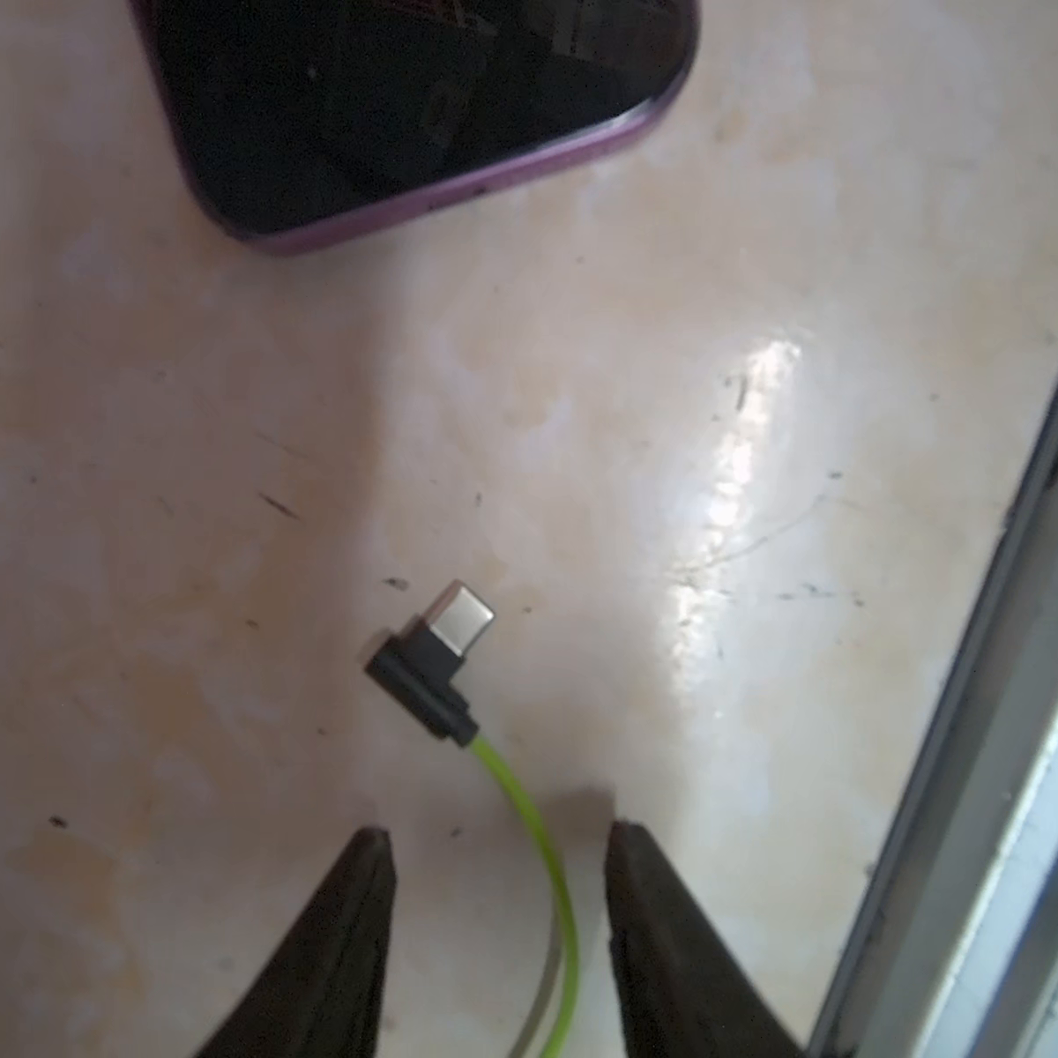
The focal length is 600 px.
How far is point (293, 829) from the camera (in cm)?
10.6
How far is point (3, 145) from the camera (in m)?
0.088
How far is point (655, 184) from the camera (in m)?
0.085
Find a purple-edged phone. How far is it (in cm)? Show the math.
Position in the image: (417, 119)
Edges: (168, 127), (647, 127)
Size in pixels = 647 - 168 = 479 px
Real size ≈ 6.6 cm
Distance = focal length · real size / size in pixels = 600 · 6.6 / 479 = 8.3 cm
